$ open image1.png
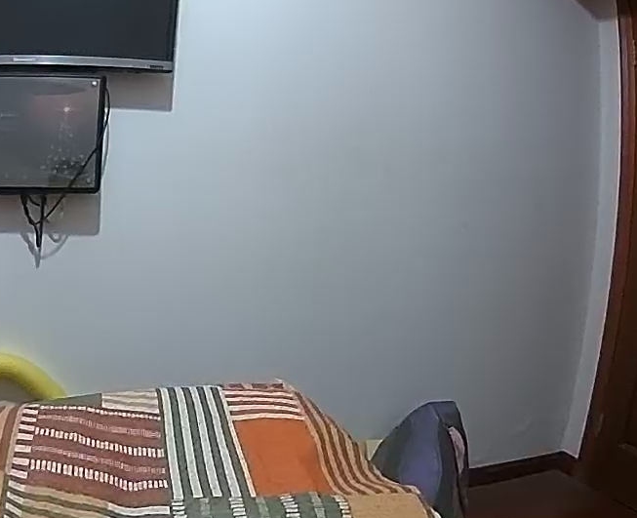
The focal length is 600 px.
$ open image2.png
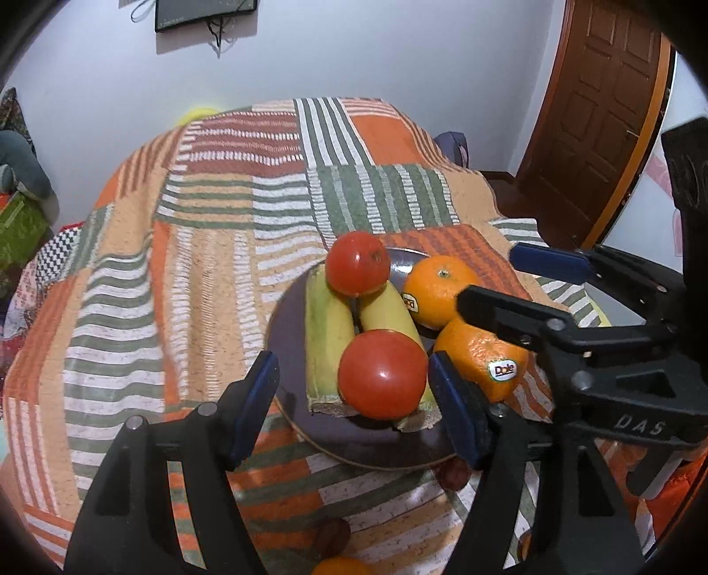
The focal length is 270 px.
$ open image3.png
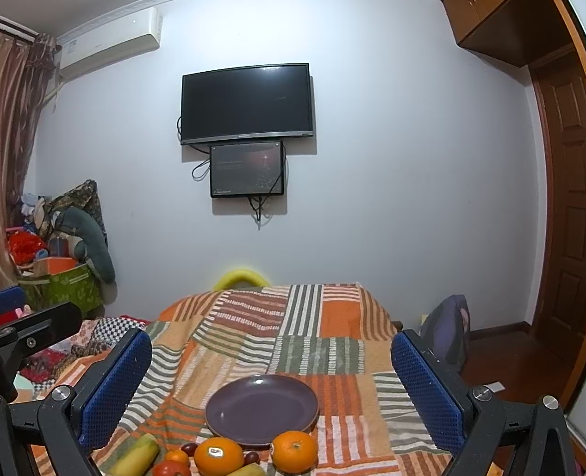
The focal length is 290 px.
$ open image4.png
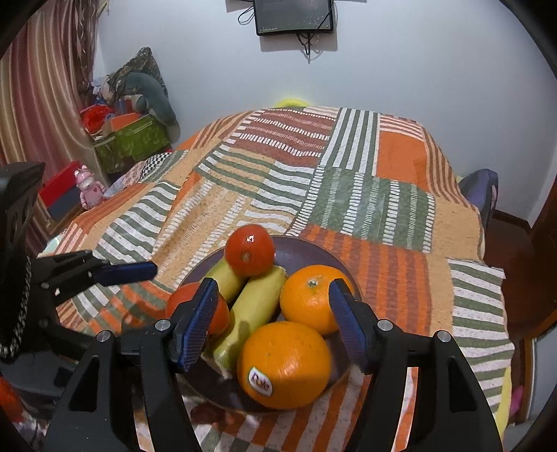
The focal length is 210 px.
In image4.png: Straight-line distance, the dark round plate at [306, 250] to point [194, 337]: 0.18 m.
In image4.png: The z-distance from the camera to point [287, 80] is 0.98 m.
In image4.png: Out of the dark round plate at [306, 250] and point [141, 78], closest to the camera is the dark round plate at [306, 250].
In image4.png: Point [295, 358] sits 0.11 m from the camera.
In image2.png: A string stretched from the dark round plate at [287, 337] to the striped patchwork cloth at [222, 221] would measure 0.17 m.
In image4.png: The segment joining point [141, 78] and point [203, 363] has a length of 1.65 m.
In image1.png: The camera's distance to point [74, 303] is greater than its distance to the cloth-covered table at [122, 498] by 0.78 m.
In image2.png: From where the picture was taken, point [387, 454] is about 0.15 m away.
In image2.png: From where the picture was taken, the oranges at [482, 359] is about 0.15 m away.
